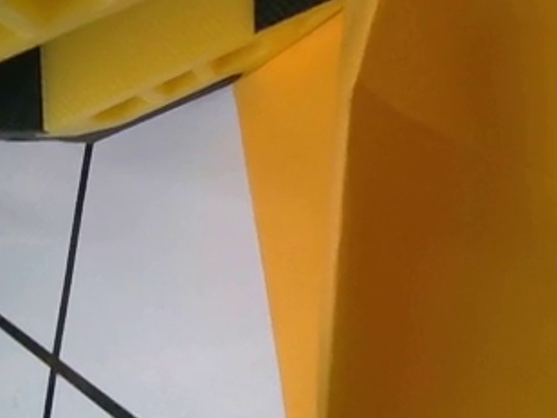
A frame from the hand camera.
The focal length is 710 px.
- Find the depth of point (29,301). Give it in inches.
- ~8.1in
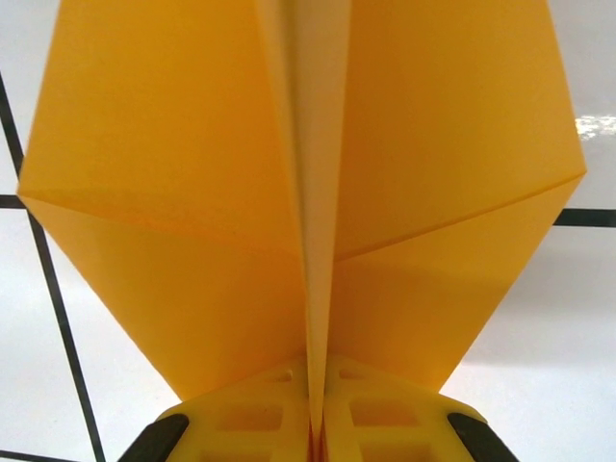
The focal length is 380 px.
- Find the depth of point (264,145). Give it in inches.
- ~2.8in
